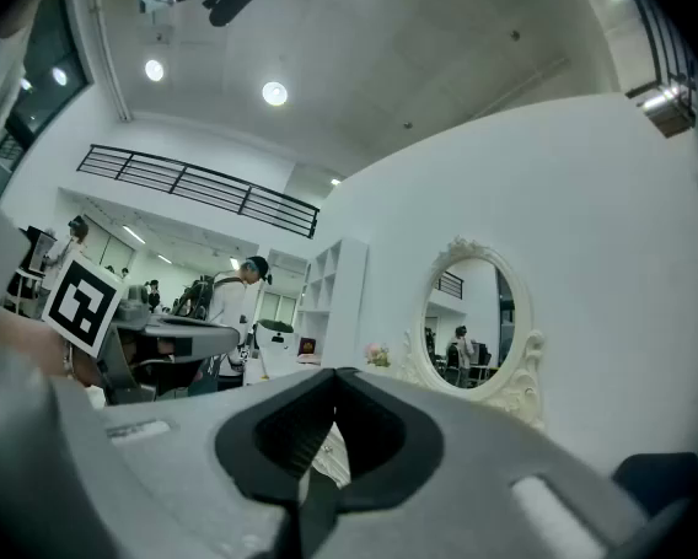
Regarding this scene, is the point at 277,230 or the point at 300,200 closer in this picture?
the point at 277,230

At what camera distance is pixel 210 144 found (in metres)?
3.002

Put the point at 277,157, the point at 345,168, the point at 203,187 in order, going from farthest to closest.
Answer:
1. the point at 345,168
2. the point at 277,157
3. the point at 203,187

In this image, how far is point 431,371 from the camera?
2.600 ft

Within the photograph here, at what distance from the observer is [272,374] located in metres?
1.164

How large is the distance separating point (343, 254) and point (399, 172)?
91.5 cm

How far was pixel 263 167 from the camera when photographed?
3.618m

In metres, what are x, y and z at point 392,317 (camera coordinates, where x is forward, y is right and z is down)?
(1.155, 0.277, 0.241)

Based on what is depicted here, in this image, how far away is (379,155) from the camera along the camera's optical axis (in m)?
4.214

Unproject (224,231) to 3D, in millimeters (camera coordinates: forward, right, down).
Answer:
(2834, -2224, -855)

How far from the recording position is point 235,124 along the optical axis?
9.991ft

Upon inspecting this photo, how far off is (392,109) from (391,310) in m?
4.518

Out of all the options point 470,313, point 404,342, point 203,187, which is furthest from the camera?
point 203,187

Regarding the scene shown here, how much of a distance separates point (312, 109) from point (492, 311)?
4.737m

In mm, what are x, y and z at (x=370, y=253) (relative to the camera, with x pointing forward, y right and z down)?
(1584, 187, -222)

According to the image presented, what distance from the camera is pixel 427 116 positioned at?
3.278 metres

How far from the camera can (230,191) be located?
3.063 meters

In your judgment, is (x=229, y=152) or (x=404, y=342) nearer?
(x=404, y=342)

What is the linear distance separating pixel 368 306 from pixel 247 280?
39.89 inches

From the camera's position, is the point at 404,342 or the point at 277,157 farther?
the point at 277,157

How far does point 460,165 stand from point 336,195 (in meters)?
2.305

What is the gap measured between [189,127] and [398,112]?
498.0cm

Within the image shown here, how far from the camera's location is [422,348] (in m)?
0.880
